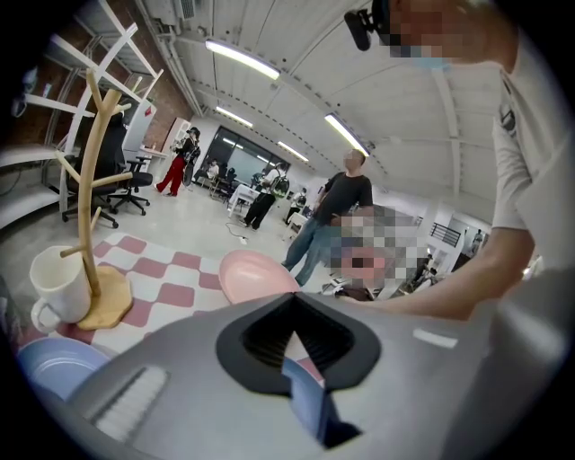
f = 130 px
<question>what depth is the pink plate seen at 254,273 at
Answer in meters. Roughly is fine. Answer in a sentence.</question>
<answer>The distance between the camera and the pink plate seen at 254,273 comes out to 0.4 meters.</answer>
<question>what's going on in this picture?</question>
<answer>a gripper's view of a table with a checkered cloth, a wooden mug stand, a white mug and some plates, with several people standing around a big white room behind it.</answer>
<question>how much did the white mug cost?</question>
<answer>i can't tell its price from a photo.</answer>
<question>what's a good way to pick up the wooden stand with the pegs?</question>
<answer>grip it around the upright post, keep it vertical and lift slowly so it doesn't tip or knock the mug beside it.</answer>
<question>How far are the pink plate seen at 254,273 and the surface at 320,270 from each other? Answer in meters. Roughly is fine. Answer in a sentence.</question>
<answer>The distance separating the pink plate seen at 254,273 and the surface at 320,270 is roughly 2.4 meters.</answer>
